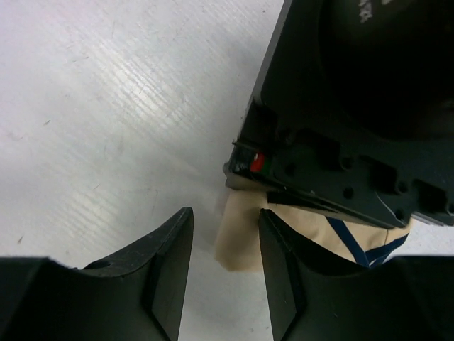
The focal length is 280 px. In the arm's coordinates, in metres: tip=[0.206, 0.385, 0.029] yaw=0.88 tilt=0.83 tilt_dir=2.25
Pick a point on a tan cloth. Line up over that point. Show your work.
Tan cloth: at (237, 252)
Where the gripper would land: (210, 196)
Offset right in the image ≈ 0.013 m
Offset up in the image ≈ -0.031 m
Image right, in the arm's axes = (cos(yaw), sin(yaw)) = (cos(0.88), sin(0.88)) = (0.637, 0.771)
Image up, in the arm's axes = (-sin(yaw), cos(yaw)) = (-0.771, 0.637)
Move = offset right × image right + offset up × image up = 0.013 × (0.637, 0.771) + (-0.031) × (-0.771, 0.637) = (0.032, -0.010) m
Target = tip + move = (0.206, 0.385) + (0.032, -0.010) = (0.238, 0.375) m
Length of the move = √(0.032² + (-0.010)²) = 0.034 m
Lined up before moving (within 0.02 m)? 0.034 ≥ 0.02, so no
